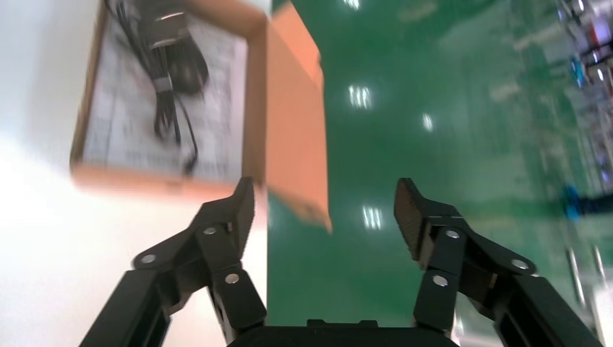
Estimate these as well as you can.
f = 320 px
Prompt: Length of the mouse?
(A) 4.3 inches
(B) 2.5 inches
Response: B

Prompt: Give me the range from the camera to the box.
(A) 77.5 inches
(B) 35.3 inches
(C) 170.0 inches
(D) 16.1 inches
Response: D

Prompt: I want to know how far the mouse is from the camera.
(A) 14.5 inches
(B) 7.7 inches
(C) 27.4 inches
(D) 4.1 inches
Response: A

